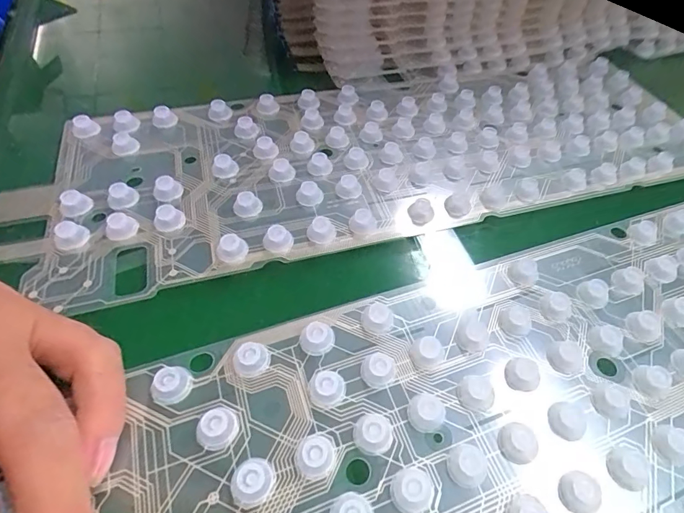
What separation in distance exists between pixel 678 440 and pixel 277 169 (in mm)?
186

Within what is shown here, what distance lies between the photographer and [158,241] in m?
0.181

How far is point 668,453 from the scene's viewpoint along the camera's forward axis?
12.6 centimetres

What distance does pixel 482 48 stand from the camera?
0.264 metres

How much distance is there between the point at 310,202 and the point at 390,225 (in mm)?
38

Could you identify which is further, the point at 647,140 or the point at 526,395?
the point at 647,140

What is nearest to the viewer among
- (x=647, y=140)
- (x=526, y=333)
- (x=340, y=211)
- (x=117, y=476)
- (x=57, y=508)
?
(x=57, y=508)

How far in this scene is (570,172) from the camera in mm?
204

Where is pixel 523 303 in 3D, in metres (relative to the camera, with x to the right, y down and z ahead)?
(0.071, 0.019, 0.160)

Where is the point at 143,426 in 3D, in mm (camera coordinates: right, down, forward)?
(-61, 53, 136)

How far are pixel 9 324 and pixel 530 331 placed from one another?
0.169m

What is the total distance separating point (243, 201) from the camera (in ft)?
0.620

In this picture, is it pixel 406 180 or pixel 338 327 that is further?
pixel 406 180

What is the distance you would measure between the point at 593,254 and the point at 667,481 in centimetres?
8.8

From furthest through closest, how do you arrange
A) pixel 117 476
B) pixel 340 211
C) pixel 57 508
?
pixel 340 211
pixel 117 476
pixel 57 508

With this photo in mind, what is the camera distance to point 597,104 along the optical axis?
0.805 ft

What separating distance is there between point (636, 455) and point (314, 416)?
103 millimetres

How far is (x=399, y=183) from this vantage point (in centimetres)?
20.0

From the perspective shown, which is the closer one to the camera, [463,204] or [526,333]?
[526,333]

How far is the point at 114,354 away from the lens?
135mm

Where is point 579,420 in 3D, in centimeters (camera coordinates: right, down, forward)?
(7.8, 5.4, 13.2)

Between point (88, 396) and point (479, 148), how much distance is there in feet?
0.644

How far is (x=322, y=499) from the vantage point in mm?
121
